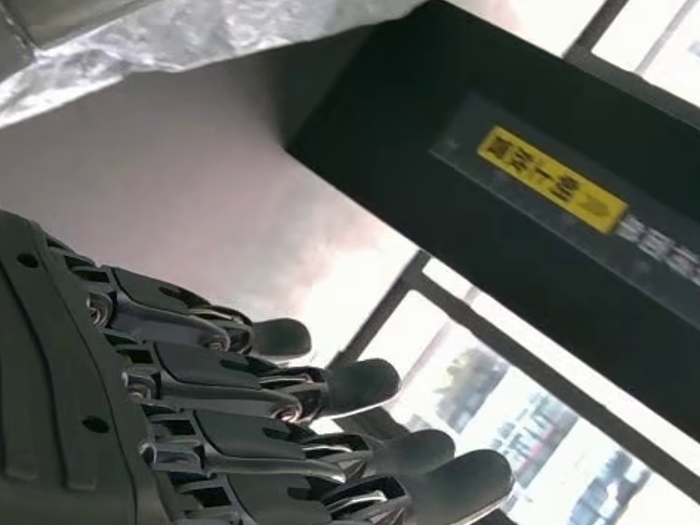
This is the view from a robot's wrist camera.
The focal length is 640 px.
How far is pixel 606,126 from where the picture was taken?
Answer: 366 mm
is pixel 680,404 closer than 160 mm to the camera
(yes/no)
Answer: No
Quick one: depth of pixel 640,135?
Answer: 358 mm
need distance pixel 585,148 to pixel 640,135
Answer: 31 mm
